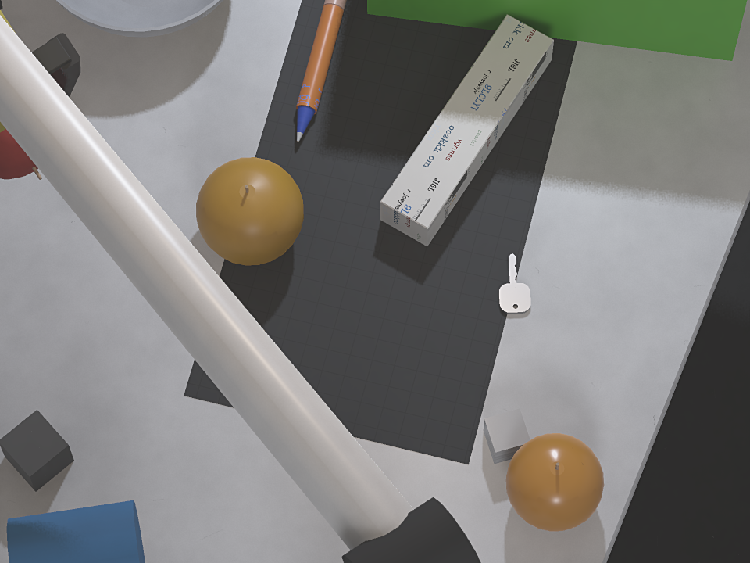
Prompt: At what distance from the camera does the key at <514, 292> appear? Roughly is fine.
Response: The depth of the key at <514, 292> is 2.2 m.

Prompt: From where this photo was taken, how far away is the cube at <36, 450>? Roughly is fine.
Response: Relative to the camera, the cube at <36, 450> sits at a depth of 2.1 m.

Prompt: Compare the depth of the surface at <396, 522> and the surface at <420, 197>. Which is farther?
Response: Comparing the surface at <420, 197> and the surface at <396, 522>, the more distant object is the surface at <420, 197>.

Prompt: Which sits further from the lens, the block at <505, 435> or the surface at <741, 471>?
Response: Comparing how far the surface at <741, 471> and the block at <505, 435> are from the camera, the farther is the surface at <741, 471>.

